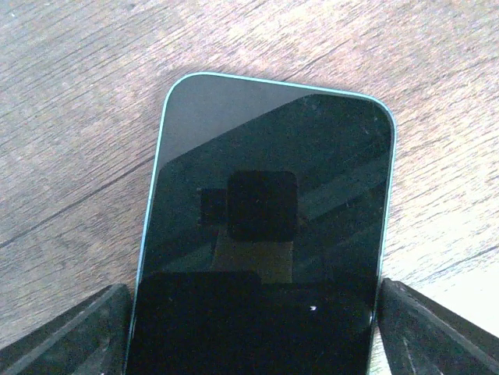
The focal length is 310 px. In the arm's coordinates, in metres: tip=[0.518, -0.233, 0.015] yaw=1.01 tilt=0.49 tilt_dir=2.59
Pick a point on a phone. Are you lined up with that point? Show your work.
Phone: pixel (259, 273)
Where the gripper would land: (254, 301)
Gap right in the image: about 0.001 m
Gap up in the image: about 0.009 m
Image right, in the arm's axes = (cos(yaw), sin(yaw)) = (cos(1.01), sin(1.01)) = (0.532, 0.847)
Image up, in the arm's axes = (-sin(yaw), cos(yaw)) = (-0.847, 0.532)
Move = gap right * image right + gap up * image up = 0.001 * (0.532, 0.847) + 0.009 * (-0.847, 0.532) = (-0.007, 0.006) m
Target = tip + move = (0.518, -0.233) + (-0.007, 0.006) = (0.511, -0.227) m
Length of the move = sqrt((-0.007)^2 + 0.006^2) = 0.009 m
Lined up (within 0.02 m)? 0.009 < 0.02, so yes
